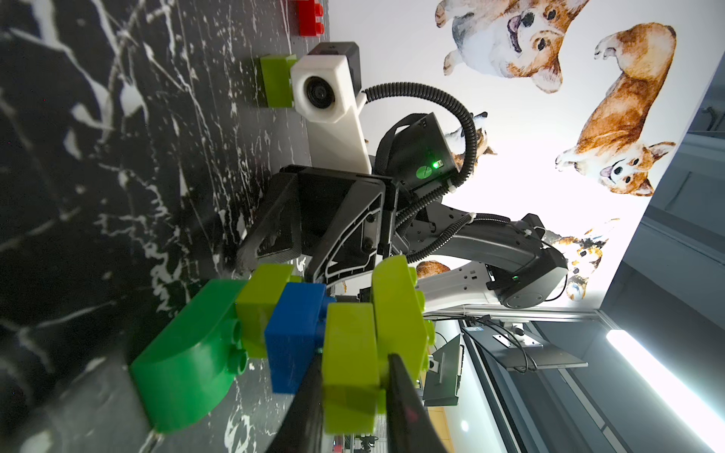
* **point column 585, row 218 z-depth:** 30.5 inches.
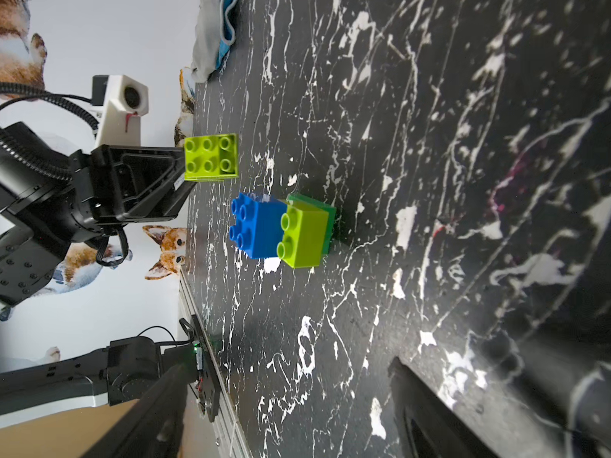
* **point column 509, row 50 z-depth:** 3.9 inches.
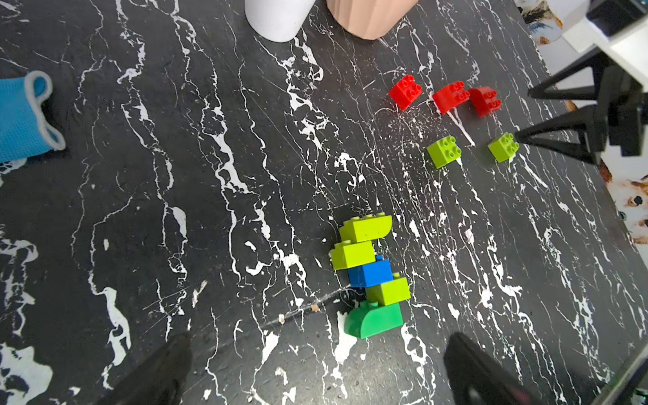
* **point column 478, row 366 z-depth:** 3.3 inches.
